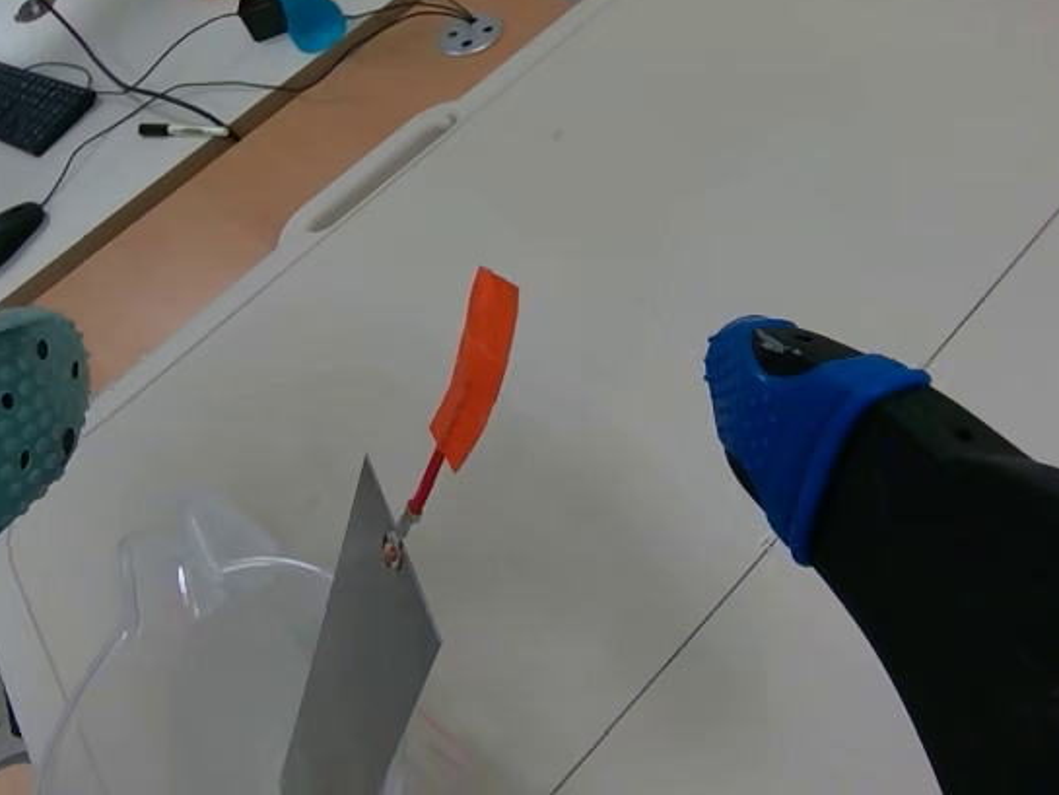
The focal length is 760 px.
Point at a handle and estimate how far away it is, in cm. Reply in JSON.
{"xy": [424, 129], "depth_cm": 43.3}
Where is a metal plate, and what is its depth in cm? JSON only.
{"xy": [463, 37], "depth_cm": 84.9}
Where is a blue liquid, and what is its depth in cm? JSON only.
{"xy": [315, 18], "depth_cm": 89.1}
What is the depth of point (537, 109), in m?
0.409
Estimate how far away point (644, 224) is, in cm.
34.8
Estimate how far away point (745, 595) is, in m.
0.247
